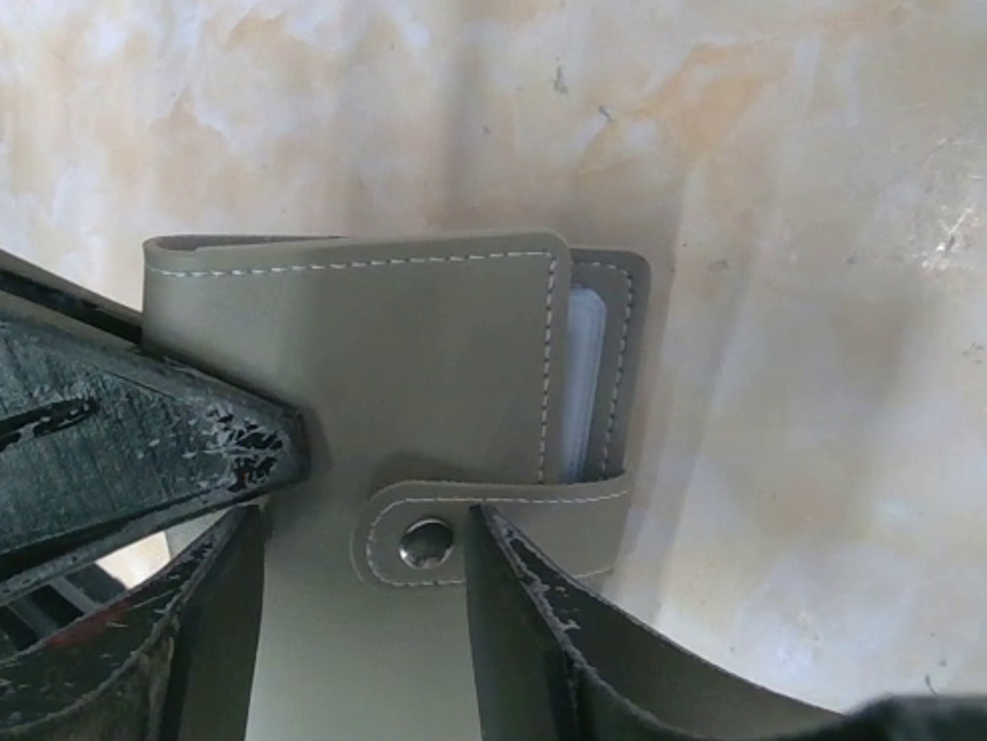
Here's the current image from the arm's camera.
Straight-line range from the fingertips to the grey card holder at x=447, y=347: 3.4 cm.
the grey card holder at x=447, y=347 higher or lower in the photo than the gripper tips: Higher.
